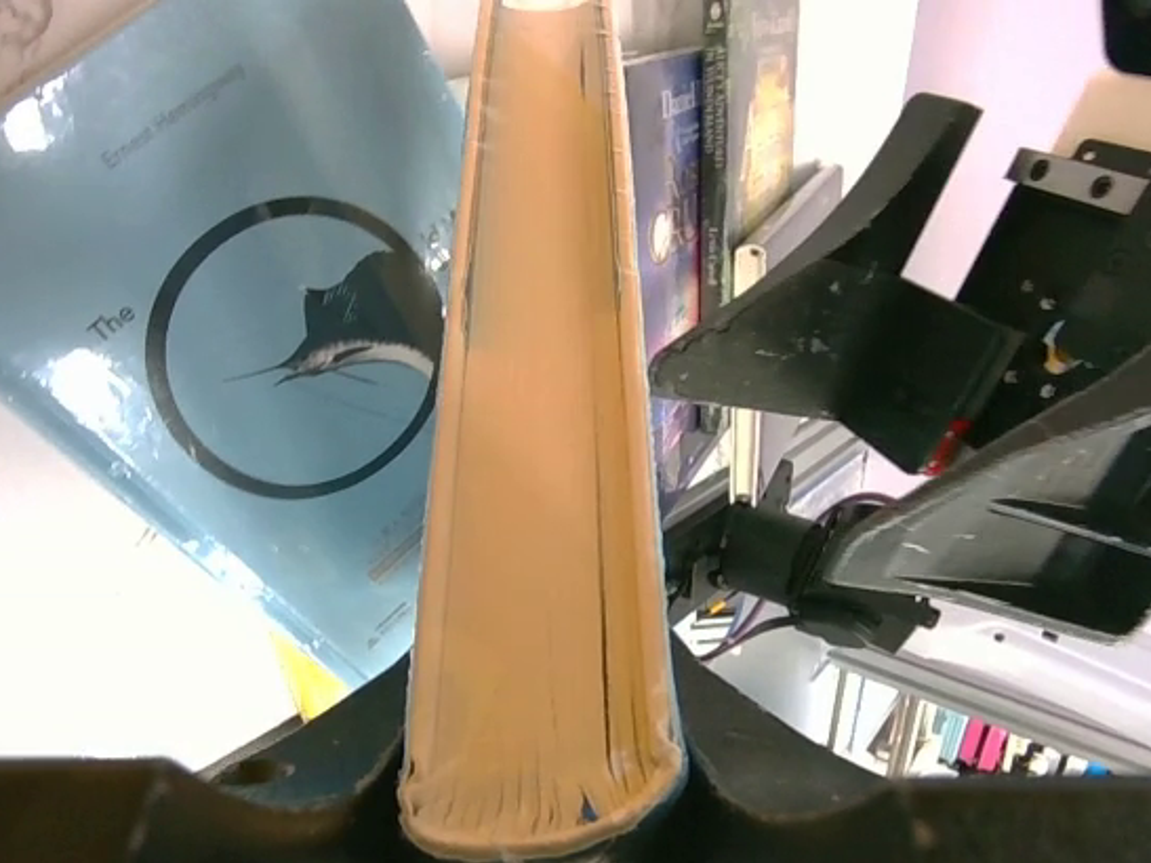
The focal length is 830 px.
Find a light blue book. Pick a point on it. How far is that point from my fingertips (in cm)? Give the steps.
Where the fingertips would meet: pixel (547, 611), depth ≈ 14.9 cm
Light blue book: pixel (230, 358), depth ≈ 23.0 cm
Forward = object depth - fingertip depth = 23.0 - 14.9 = 8.1 cm
Right of the fingertips ≈ -9.0 cm
Down from the fingertips ≈ -6.0 cm
Straight-line distance = √(forward² + right² + down²) = √(8.1² + (-9.0)² + (-6.0)²) = 13.5 cm
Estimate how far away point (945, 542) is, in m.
0.172
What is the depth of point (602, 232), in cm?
10.8
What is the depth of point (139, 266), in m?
0.208
